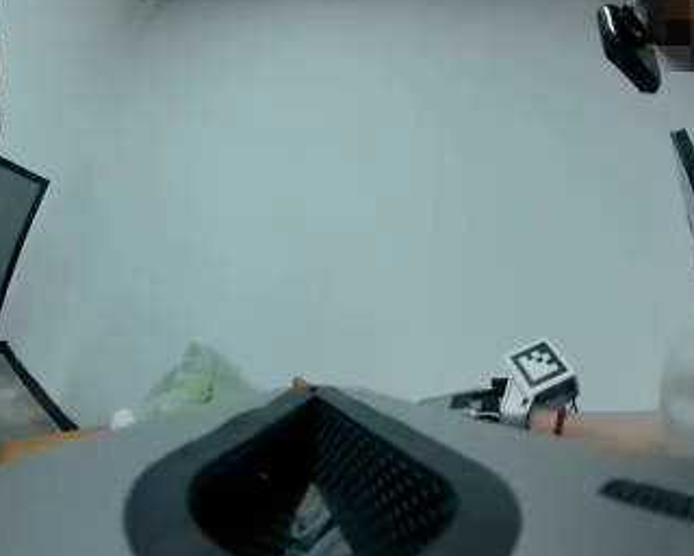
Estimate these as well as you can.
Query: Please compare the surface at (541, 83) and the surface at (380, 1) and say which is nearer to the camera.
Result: The surface at (541, 83).
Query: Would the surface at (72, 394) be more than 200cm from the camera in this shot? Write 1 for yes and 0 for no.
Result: 0
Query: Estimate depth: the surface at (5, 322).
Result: 124.7cm.
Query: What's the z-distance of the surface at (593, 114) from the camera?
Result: 84.6cm.
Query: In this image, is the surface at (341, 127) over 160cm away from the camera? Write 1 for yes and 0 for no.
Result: 0
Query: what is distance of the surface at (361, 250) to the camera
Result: 93.9cm.
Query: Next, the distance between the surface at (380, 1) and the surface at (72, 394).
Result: 207.3cm.
